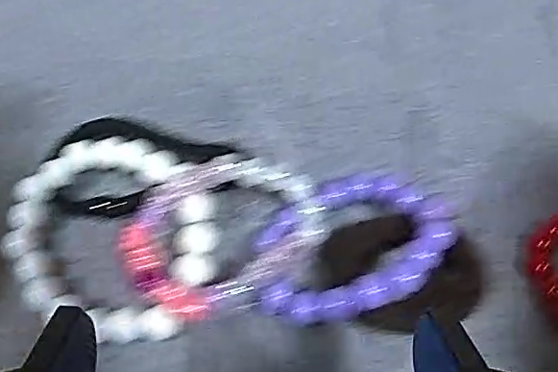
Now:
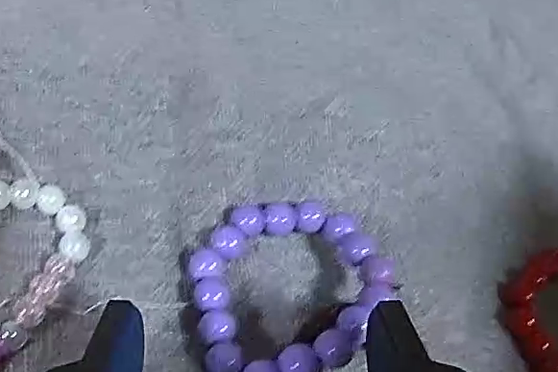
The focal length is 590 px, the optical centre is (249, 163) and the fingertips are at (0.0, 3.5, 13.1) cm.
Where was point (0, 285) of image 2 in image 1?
[245, 258]
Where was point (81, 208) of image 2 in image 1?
[324, 201]
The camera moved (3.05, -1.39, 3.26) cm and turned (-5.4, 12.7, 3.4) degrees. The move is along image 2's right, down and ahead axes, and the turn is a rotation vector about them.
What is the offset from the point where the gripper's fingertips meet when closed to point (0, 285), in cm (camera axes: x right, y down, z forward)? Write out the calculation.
In image 1: (245, 258)
Lens distortion: too large to triangulate
Depth by eye ≈ 13.5 cm
Right of the camera ≈ -6.2 cm
Down from the camera ≈ 3.0 cm
From the fingertips = (right, down, depth) − fingertips = (-6.2, 3.0, 13.5) − (0.0, 3.5, 13.1) = (-6.2, -0.5, 0.4) cm
Between the fingers? no
